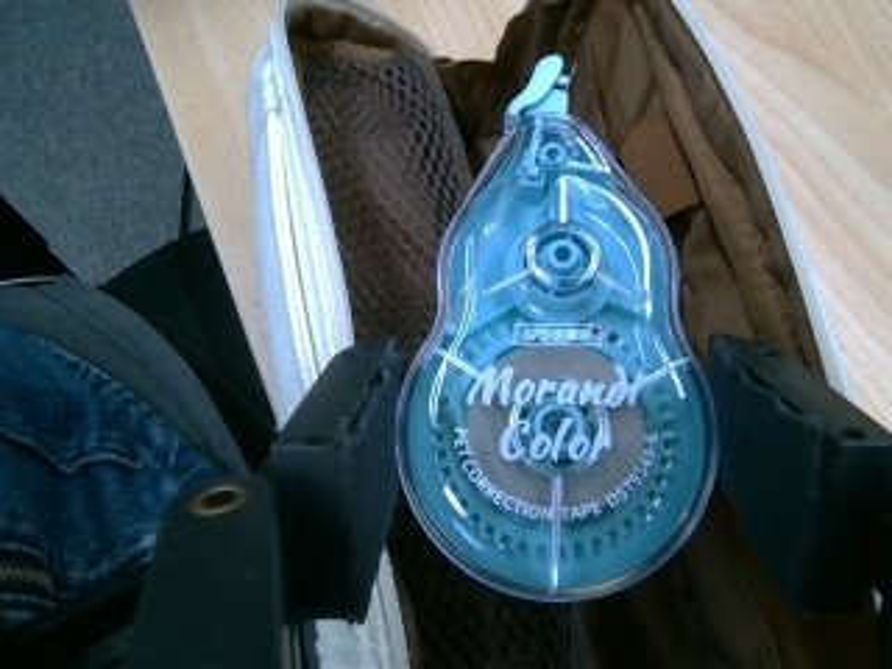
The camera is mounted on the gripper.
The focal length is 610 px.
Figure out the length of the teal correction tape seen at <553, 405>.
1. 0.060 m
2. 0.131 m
1.

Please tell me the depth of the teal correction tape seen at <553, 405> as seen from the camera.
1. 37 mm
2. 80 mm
2.

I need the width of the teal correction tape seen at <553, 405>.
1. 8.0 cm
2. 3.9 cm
2.

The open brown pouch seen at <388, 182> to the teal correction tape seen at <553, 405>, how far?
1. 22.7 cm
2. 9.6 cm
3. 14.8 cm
2.

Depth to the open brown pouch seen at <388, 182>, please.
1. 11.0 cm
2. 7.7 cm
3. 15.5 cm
3.

